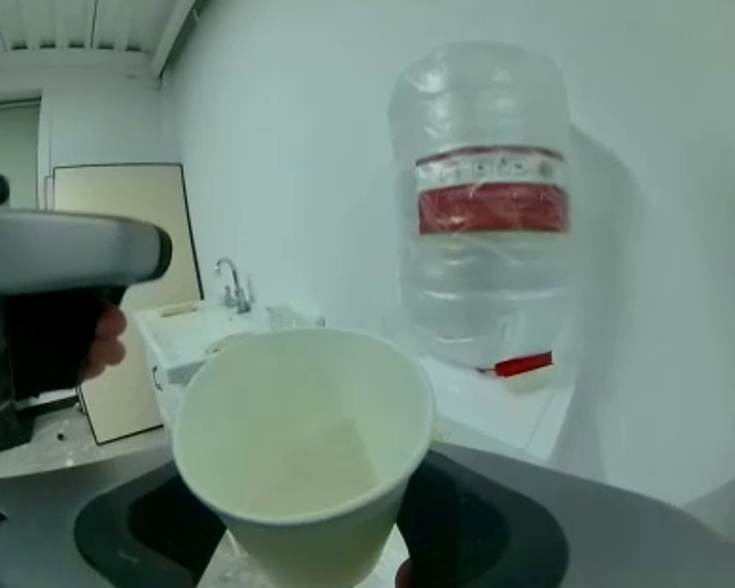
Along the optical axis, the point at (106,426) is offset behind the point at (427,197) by 82 cm.
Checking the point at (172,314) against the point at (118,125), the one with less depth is the point at (172,314).
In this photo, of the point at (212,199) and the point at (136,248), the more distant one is the point at (212,199).
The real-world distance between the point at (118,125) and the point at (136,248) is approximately 251 cm.
